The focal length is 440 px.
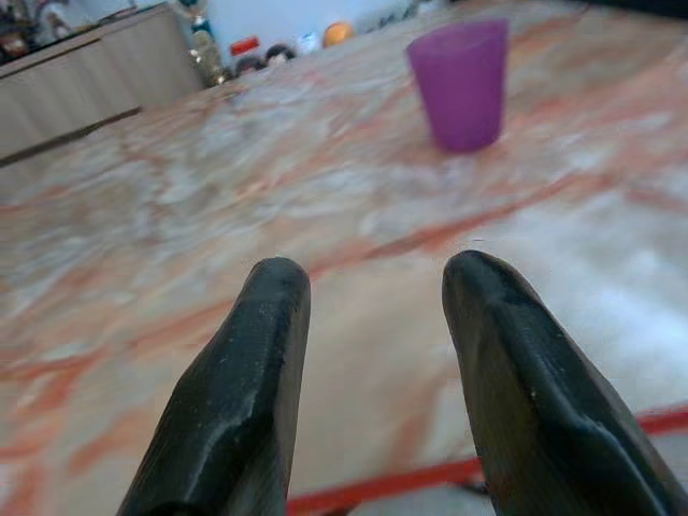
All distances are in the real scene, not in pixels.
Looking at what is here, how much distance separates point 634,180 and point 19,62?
1.127 m

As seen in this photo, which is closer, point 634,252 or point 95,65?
point 634,252

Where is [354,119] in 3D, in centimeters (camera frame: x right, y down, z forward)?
(0.5, -15.2, 48.4)

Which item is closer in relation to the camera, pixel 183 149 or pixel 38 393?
pixel 38 393

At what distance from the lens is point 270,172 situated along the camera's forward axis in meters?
0.430

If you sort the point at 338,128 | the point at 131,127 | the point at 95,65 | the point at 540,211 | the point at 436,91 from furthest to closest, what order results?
1. the point at 95,65
2. the point at 131,127
3. the point at 338,128
4. the point at 436,91
5. the point at 540,211

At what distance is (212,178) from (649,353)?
42.0cm

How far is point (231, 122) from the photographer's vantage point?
0.636m

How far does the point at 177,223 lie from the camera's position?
1.311 feet

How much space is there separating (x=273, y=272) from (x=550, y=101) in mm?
356

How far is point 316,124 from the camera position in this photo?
509mm

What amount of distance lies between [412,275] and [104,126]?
2.886 feet

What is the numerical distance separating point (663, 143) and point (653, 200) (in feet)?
0.210

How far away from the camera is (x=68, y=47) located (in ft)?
2.913

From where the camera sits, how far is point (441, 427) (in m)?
0.167

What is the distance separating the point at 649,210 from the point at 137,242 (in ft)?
1.278

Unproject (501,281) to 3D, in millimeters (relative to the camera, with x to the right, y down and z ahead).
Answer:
(29, 5, 84)

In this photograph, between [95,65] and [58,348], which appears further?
[95,65]

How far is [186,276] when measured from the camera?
0.316 m

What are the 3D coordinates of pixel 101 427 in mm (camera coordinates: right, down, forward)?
(-128, 88, 222)

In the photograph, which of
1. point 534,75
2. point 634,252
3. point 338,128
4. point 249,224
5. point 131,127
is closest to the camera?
point 634,252

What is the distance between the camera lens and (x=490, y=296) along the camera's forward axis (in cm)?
8.0

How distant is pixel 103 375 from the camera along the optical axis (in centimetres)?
25.5
